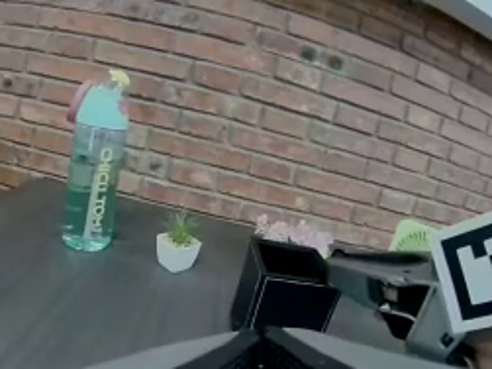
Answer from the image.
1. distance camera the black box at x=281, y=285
approx. 0.282 metres
